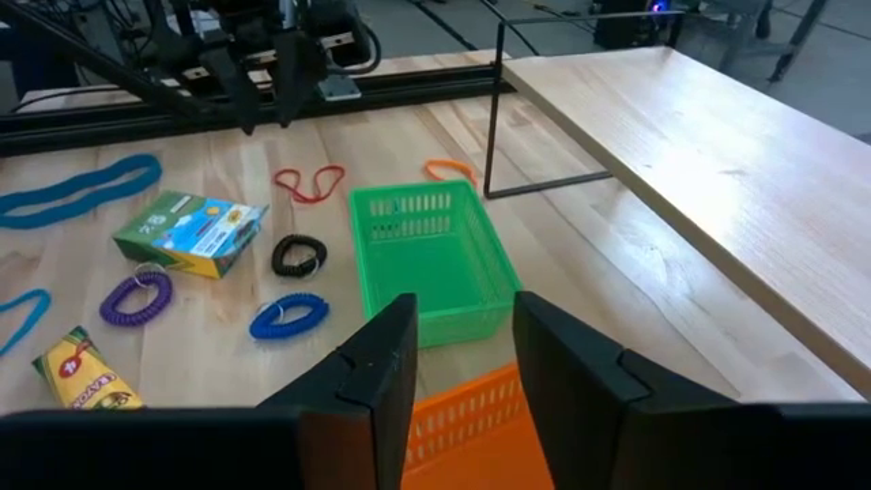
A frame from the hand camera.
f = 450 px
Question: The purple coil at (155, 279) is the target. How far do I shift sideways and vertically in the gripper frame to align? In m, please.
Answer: 0.248 meters left; 0.106 meters down.

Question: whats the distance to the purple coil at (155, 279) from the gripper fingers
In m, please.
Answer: 0.364 meters.

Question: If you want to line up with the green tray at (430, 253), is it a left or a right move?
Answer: Left.

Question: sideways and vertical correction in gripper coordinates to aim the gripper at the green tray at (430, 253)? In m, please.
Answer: 0.014 meters left; 0.102 meters down.

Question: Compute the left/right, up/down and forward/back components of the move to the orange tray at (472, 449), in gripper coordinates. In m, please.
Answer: 0.014 meters right; 0.167 meters down; 0.122 meters forward.

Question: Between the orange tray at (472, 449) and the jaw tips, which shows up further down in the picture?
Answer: The orange tray at (472, 449).

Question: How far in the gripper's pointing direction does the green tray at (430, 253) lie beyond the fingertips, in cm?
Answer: 29.4 centimeters.

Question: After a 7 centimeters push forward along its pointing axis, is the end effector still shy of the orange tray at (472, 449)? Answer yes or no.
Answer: Yes.

